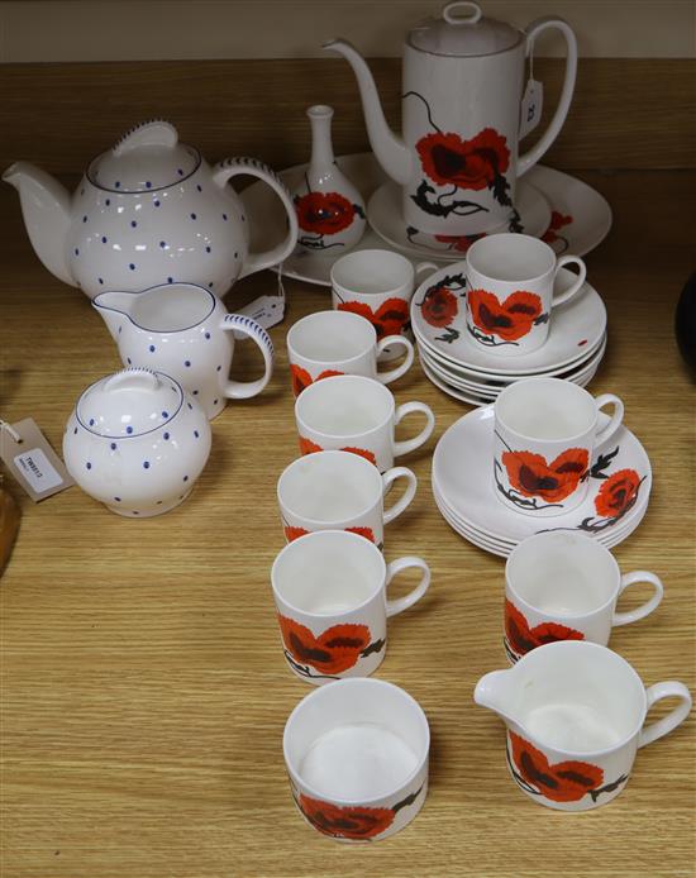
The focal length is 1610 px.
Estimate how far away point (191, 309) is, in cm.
116.3
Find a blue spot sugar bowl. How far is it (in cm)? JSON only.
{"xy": [137, 442], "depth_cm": 105.8}
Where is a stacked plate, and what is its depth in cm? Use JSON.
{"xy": [509, 525], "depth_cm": 106.1}
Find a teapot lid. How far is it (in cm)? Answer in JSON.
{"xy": [144, 160], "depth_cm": 116.5}
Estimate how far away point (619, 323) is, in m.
1.236
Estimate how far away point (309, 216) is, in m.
1.295
